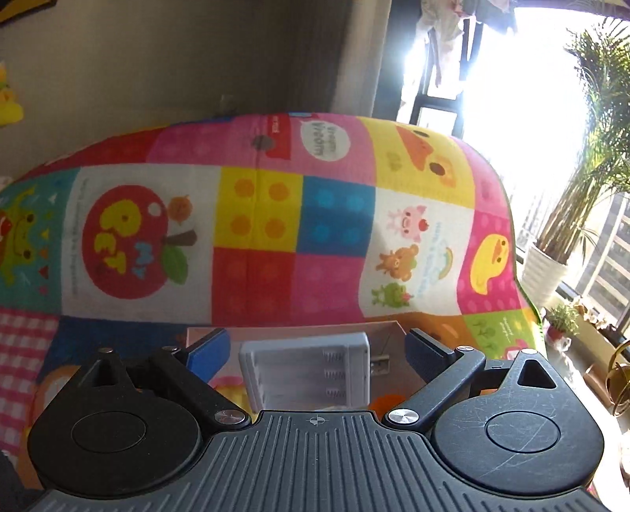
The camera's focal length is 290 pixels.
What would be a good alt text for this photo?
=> A black two-jaw gripper faces a box holding a white plastic item, with a bright patchwork mat and a sunny window behind.
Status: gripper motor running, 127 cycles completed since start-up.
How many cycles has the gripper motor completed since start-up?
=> It has completed 127 cycles.
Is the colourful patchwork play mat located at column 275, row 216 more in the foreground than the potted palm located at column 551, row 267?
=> yes
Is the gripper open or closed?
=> The gripper is open, with its two jaws held apart.
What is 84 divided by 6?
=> 14
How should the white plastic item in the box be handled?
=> Grip it gently by its sides and lift it straight up so it doesn't catch on the box.
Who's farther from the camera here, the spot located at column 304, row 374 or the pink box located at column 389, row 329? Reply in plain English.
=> For the spot located at column 304, row 374 versus the pink box located at column 389, row 329, the deeper object is the pink box.
